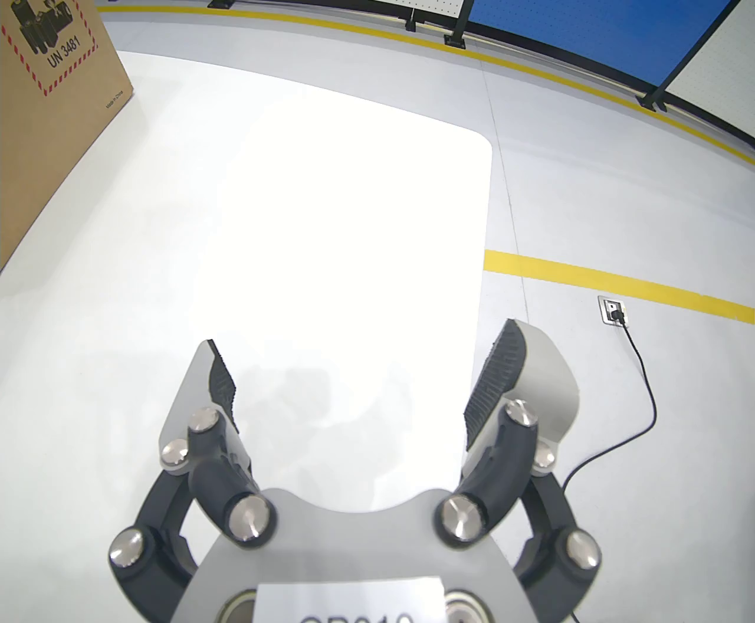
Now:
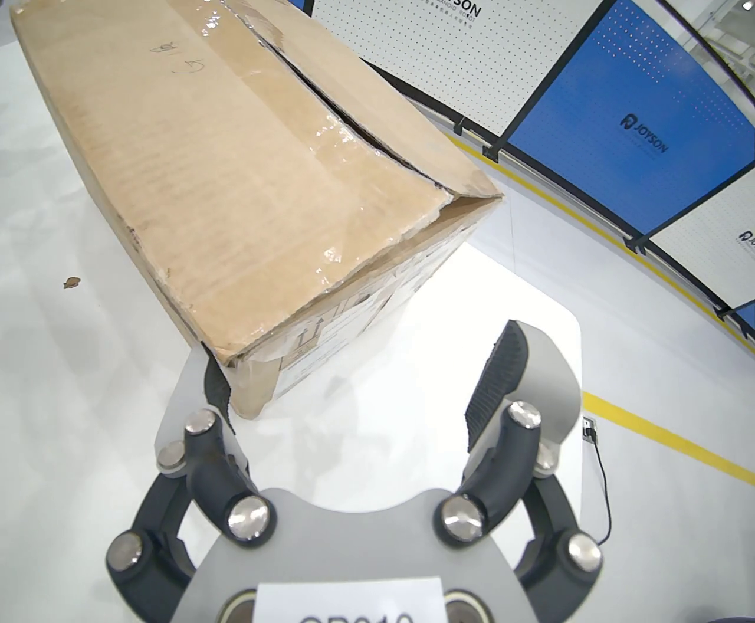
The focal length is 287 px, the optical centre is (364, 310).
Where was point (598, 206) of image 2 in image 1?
[598, 66]
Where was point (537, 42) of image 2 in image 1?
out of view
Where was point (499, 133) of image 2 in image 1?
[456, 14]
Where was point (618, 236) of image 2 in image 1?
[629, 96]
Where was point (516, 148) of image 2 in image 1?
[482, 25]
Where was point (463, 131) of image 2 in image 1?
[417, 25]
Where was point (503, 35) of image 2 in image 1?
out of view
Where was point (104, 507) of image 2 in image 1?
out of view
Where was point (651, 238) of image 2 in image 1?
[668, 89]
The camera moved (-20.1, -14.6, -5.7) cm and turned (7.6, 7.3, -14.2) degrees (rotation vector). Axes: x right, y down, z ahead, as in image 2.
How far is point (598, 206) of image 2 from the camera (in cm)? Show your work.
Same point in image 1: (598, 66)
Lens distortion: too large to triangulate
Depth by eye ≈ 207.4 cm
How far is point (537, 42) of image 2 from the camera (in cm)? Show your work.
Same point in image 1: out of view, so can't triangulate
Depth by eye ≈ 146.5 cm
